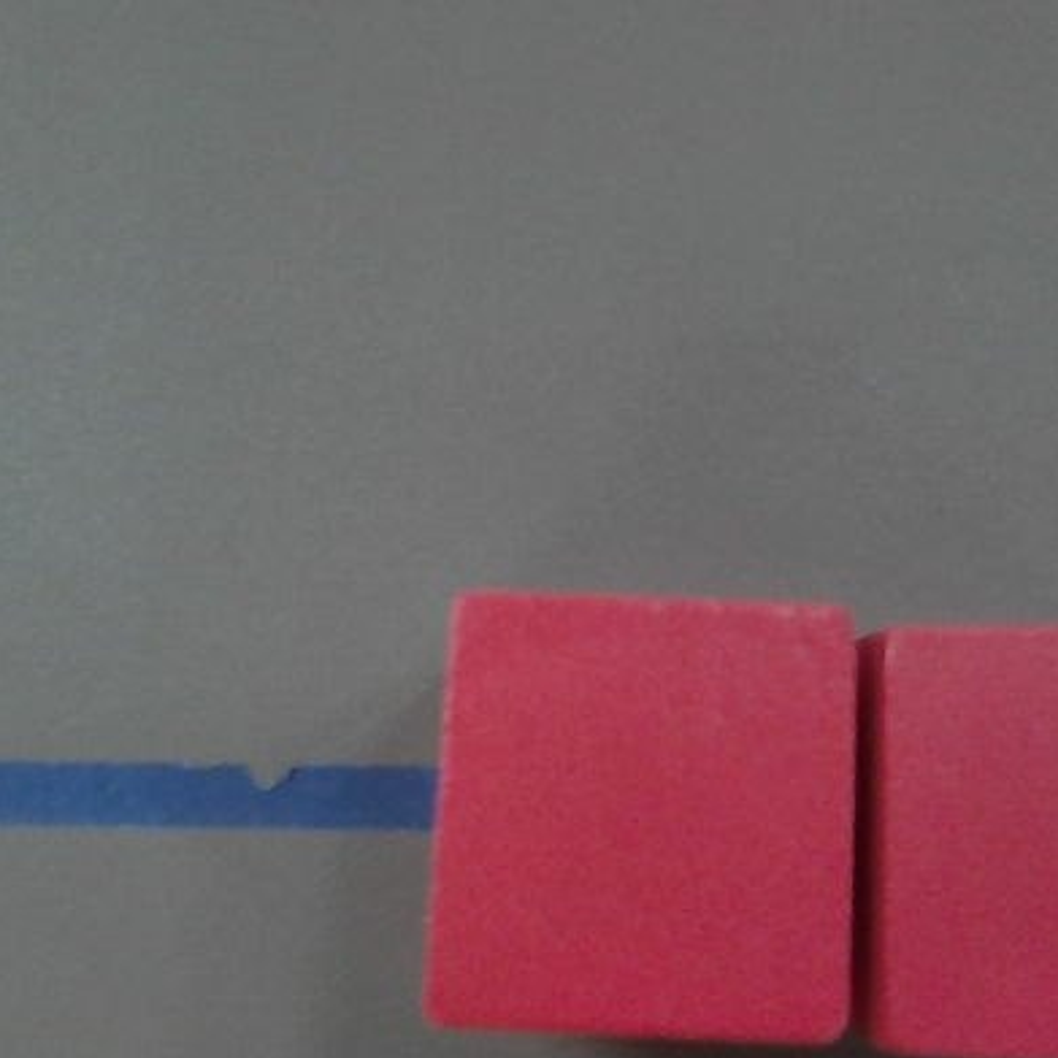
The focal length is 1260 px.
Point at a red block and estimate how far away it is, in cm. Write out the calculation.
Pixel: (645, 783)
Opposite edges: (635, 1033), (652, 598)
Span in pixels = √((652 − 635)² + (1033 − 598)²) = 435 px
Physical span ≈ 5.1 cm
Depth = focal length × physical span / span in pixels = 1260 × 5.1 / 435 = 14.8 cm
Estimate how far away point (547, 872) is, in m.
0.146
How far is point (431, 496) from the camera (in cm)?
20.2
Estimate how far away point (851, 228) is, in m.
0.208
